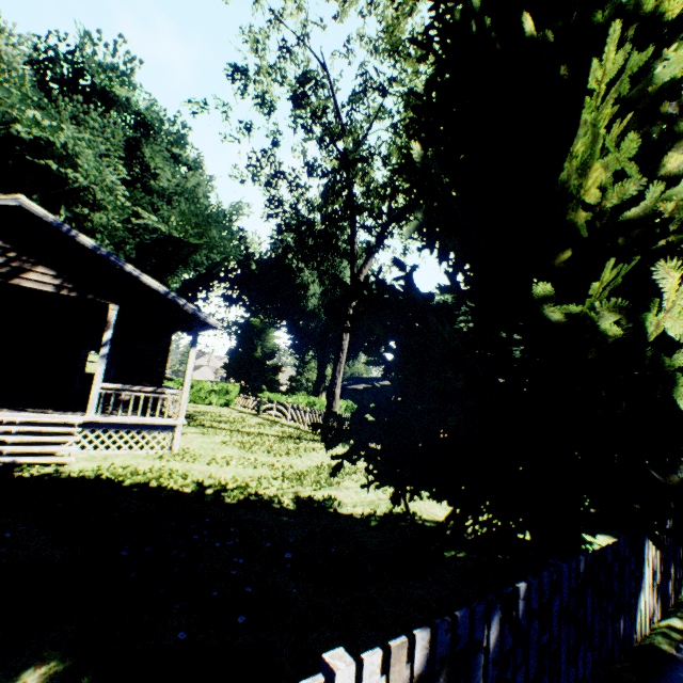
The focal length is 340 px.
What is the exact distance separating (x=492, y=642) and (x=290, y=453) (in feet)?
39.4

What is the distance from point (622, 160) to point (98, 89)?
3561cm

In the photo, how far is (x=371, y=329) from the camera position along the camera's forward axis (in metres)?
4.96

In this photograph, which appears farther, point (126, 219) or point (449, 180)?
point (126, 219)

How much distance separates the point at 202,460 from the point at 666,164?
1210 centimetres

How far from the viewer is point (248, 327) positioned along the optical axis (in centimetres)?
6950

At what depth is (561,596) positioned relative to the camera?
301cm

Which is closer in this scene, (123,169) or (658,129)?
(658,129)

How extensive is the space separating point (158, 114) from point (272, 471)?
101 ft

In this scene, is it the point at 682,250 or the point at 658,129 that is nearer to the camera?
the point at 682,250

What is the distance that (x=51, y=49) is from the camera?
23.7m

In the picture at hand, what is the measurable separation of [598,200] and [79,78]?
125 feet

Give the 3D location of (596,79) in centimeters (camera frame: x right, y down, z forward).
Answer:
(198, -204, 266)

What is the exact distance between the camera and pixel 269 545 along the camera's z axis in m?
5.60

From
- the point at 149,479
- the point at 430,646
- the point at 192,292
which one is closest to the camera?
the point at 430,646

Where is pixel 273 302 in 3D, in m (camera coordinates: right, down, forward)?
(-8.67, -4.98, 43.69)

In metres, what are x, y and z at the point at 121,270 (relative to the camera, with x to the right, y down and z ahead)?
(-6.92, -2.23, 10.72)

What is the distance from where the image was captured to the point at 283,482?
935 centimetres

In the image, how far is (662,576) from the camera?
486 centimetres

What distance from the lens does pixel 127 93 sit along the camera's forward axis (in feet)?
90.6

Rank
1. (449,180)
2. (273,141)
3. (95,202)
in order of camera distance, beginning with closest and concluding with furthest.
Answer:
(449,180) < (273,141) < (95,202)

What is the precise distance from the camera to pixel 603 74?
8.76ft

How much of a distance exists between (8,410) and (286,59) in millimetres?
16841
